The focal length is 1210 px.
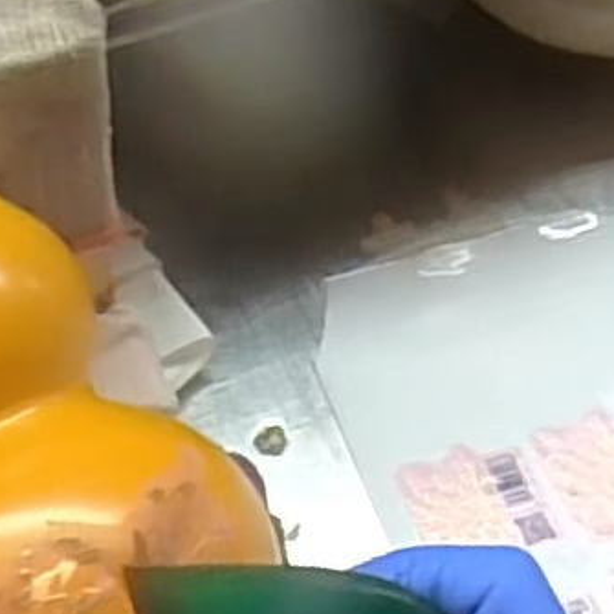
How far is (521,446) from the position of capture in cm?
41.2

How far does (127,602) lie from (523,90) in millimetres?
327

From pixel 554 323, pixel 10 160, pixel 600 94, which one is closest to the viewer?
pixel 10 160

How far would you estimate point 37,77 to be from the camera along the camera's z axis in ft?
0.942

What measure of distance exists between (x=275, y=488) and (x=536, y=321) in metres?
0.116

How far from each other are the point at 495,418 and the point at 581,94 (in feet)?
0.495

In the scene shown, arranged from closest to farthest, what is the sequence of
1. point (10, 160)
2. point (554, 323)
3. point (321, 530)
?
point (10, 160), point (321, 530), point (554, 323)

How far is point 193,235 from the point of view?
1.482 feet

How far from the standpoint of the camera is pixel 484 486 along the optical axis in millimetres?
403

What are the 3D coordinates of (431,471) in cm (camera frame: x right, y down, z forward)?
(4.1, 5.5, 40.5)

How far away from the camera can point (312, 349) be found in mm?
430

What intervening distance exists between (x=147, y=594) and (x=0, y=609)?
0.028 m

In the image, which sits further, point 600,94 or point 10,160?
point 600,94

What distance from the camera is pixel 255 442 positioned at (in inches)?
15.98

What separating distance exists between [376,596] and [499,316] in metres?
0.230

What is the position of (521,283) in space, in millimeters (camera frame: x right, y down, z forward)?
(77, -8, 451)

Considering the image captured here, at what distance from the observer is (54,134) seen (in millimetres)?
306

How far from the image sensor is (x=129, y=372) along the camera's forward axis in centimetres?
37.3

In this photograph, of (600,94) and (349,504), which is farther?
(600,94)

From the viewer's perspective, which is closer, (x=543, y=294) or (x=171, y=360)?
(x=171, y=360)

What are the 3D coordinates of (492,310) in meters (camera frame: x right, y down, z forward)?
(0.066, 0.002, 0.446)

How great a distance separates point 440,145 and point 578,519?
0.158 metres

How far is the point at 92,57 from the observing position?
0.292m
